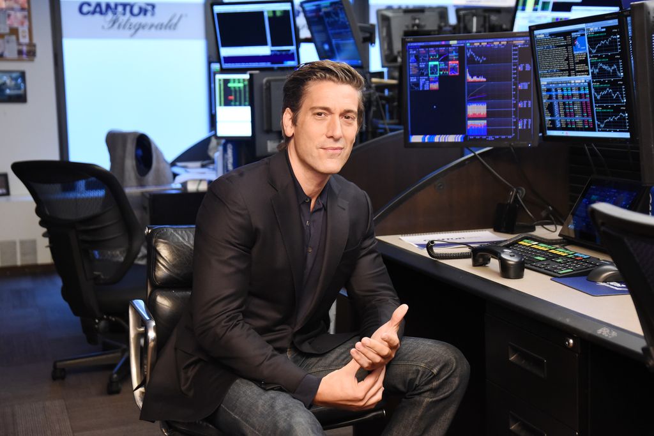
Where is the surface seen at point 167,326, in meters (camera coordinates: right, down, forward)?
(-0.42, 0.28, 1.94)

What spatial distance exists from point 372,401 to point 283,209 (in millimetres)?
493

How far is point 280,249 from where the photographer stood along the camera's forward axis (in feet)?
5.83

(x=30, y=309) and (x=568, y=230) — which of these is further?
(x=30, y=309)

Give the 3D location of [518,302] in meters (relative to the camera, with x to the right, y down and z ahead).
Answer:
(0.42, 0.19, 1.66)

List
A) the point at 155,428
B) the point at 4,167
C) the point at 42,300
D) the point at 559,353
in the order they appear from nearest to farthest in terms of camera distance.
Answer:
the point at 559,353, the point at 155,428, the point at 42,300, the point at 4,167

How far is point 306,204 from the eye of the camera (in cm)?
187

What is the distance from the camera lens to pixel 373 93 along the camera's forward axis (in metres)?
3.65

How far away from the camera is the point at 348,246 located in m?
1.91

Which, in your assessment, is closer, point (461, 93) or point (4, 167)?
point (461, 93)

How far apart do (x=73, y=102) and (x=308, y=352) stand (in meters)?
5.00

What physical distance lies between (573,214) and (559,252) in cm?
21

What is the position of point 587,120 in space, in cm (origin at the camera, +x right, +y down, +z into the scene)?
(76, -28, 218)

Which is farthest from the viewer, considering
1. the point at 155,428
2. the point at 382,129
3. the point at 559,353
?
the point at 382,129

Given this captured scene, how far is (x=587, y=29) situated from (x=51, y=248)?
88.3 inches

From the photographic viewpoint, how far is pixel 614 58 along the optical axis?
2000mm

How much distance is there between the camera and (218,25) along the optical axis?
415 cm

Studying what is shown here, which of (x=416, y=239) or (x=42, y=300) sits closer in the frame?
(x=416, y=239)

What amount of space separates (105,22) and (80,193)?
368cm

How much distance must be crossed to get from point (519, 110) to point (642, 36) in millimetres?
877

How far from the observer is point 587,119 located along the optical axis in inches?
85.8

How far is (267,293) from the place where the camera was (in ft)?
5.90

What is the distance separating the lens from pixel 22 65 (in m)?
5.84
